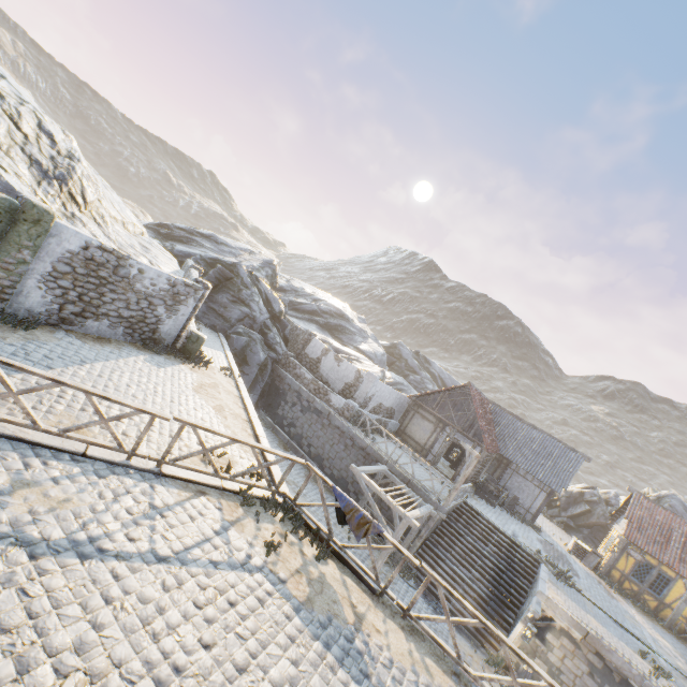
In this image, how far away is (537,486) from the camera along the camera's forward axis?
24.0 meters

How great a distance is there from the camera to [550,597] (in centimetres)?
1352

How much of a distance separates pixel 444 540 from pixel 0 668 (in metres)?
17.7

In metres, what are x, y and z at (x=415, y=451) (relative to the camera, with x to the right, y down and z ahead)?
(4.96, 7.39, 23.53)

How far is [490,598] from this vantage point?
50.7 feet

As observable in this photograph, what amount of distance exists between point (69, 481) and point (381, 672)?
628cm

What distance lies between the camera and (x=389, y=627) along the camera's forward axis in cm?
701

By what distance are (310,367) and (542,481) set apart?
17504 millimetres

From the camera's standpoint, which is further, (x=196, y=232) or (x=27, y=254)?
(x=196, y=232)

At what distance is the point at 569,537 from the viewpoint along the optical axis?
27797 mm

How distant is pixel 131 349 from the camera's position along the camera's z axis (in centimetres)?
1231

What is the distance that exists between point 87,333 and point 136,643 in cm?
1016

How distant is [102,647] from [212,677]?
1.39 metres

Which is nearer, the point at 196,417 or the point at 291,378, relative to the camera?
the point at 196,417

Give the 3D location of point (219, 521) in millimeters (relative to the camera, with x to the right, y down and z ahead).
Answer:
(-2532, 3628, 7016)

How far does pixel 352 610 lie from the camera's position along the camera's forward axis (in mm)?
6867

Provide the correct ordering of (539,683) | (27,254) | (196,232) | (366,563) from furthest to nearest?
1. (196,232)
2. (366,563)
3. (27,254)
4. (539,683)

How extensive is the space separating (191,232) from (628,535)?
39538 millimetres

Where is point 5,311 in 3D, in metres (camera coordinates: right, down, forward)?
(-9.26, -0.87, 9.42)

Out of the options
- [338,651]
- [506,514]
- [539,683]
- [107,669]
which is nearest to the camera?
[107,669]

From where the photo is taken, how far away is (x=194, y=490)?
745 cm

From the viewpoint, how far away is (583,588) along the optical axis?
673 inches

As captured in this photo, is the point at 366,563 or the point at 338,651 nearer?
the point at 338,651
